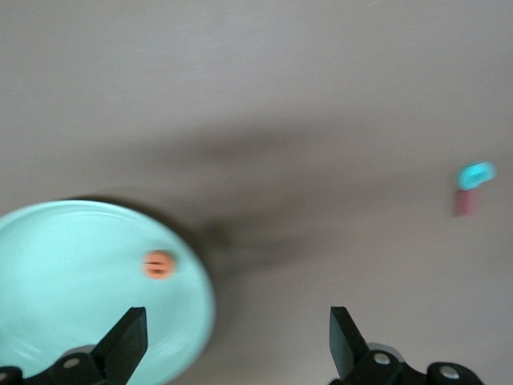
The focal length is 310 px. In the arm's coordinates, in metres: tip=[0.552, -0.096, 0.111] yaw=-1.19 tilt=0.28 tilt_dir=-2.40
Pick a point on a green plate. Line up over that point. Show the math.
Green plate: pixel (72, 254)
Where the gripper would land: (233, 221)
Gap right in the picture ≈ -0.139 m
Gap up in the picture ≈ -0.019 m
Picture right, in the arm's axes = (cos(yaw), sin(yaw)) = (cos(-1.19), sin(-1.19)) = (0.372, -0.928)
Picture up, in the arm's axes = (-sin(yaw), cos(yaw)) = (0.928, 0.372)
Move = gap right × picture right + gap up × picture up = -0.139 × (0.372, -0.928) + (-0.019) × (0.928, 0.372) = (-0.069, 0.122) m
Goal = tip + move = (0.552, -0.096) + (-0.069, 0.122) = (0.483, 0.026) m
Length of the move = √((-0.069)² + 0.122²) = 0.140 m
Lined up before the move (within 0.02 m)? 0.140 ≥ 0.02, so no
